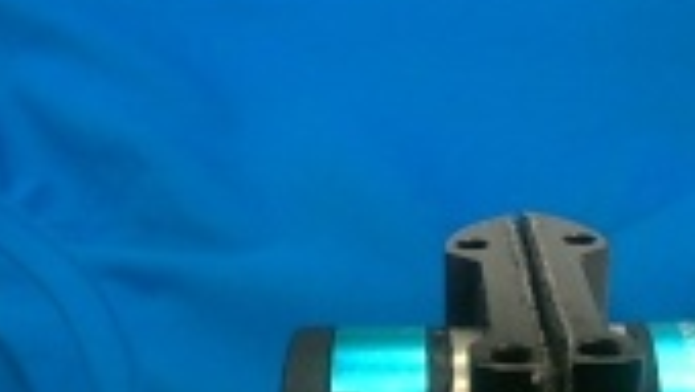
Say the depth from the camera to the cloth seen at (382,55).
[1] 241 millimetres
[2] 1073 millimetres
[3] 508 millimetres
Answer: 1
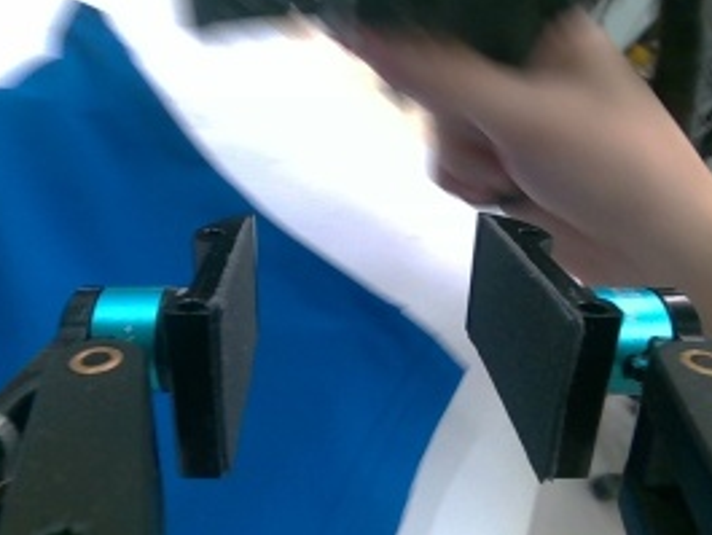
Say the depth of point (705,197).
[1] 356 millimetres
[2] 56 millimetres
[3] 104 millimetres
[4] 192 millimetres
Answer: 4
